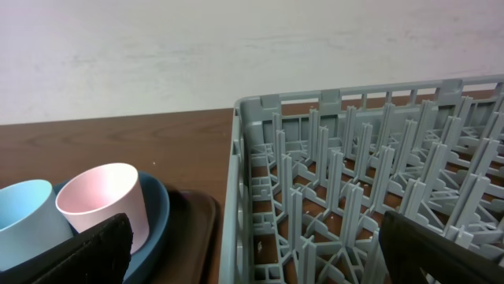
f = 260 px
[request] Would a small move of the gripper to the camera's left take it farther from the light-blue cup at column 34, row 224?
[reply] no
[request] Gust hitting the plate at column 144, row 257 on its outward-facing side: would it move right or left in the photo?
[reply] right
